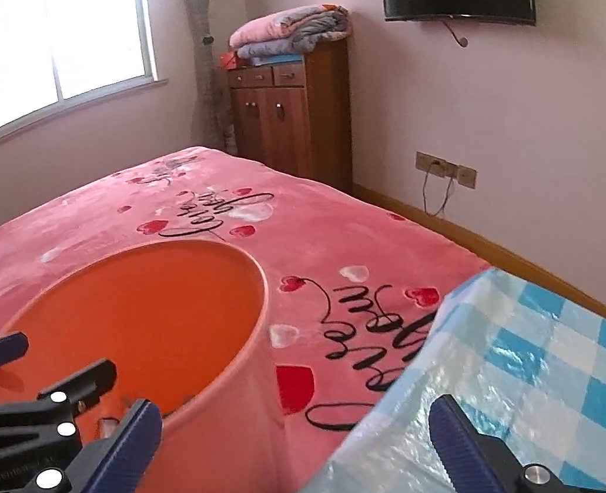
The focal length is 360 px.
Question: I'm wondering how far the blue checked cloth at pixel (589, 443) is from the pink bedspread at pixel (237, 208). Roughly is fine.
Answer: 0.8 m.

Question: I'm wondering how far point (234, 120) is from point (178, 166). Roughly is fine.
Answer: 1.3 m.

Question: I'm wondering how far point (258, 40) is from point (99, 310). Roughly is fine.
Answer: 1.9 m.

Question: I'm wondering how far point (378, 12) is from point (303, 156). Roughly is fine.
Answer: 0.9 m.

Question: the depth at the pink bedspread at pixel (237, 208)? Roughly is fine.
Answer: 0.9 m.

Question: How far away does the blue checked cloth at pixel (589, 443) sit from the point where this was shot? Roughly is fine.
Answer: 0.2 m.

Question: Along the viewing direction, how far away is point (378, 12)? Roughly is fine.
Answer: 1.5 m.

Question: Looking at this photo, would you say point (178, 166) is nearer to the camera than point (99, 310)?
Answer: No.

